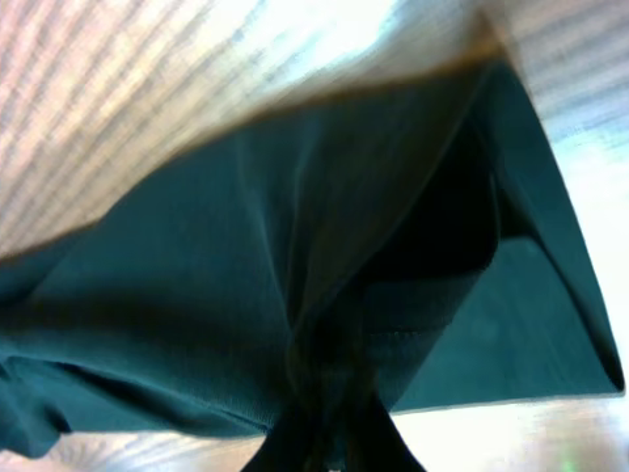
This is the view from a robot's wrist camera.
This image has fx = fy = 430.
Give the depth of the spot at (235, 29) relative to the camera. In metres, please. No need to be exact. 0.15 m
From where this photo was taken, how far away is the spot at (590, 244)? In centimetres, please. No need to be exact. 16 cm
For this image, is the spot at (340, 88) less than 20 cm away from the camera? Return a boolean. True
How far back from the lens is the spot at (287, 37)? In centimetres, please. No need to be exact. 14 cm
